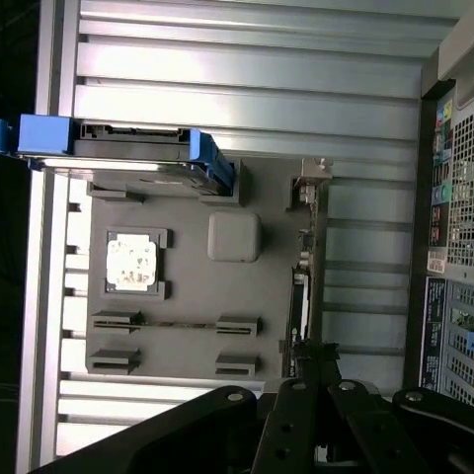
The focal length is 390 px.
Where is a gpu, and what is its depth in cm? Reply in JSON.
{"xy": [302, 276], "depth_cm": 29.2}
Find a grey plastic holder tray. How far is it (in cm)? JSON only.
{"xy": [192, 286], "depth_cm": 36.1}
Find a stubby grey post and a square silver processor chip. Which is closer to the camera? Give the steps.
Stubby grey post: pixel (235, 237), depth ≈ 22.1 cm
Square silver processor chip: pixel (133, 262), depth ≈ 34.5 cm
Compare the depths: 22.1 < 34.5
Answer: stubby grey post
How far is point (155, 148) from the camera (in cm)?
21.2
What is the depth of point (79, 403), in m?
0.37
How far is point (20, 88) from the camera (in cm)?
122.4
